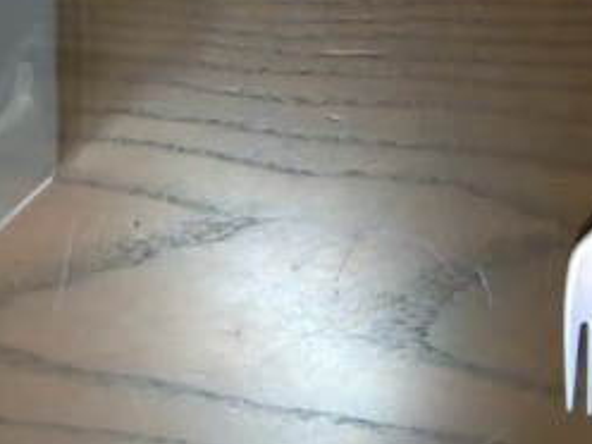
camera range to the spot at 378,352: 23.0 cm
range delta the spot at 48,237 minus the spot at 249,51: 3.5 cm
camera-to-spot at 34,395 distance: 26.1 cm
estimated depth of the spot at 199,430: 25.4 cm
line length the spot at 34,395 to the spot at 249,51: 13.7 cm
